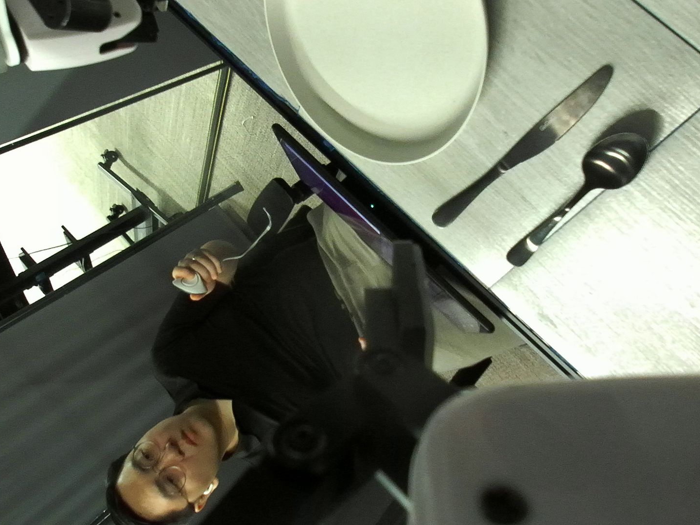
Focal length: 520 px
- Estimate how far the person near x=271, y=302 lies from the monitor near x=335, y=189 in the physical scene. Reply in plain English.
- Around 0.596m, point to point.
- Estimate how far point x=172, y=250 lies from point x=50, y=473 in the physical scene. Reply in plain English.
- Around 1.065m, point to point.
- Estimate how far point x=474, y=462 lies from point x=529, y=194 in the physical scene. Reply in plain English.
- Around 0.447m, point to point.
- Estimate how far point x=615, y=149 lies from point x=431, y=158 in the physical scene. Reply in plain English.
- Around 0.186m, point to point.
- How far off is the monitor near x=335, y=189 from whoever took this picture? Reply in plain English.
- 0.638m, roughly.
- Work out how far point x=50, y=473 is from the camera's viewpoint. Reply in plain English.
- Approximately 1.909m.
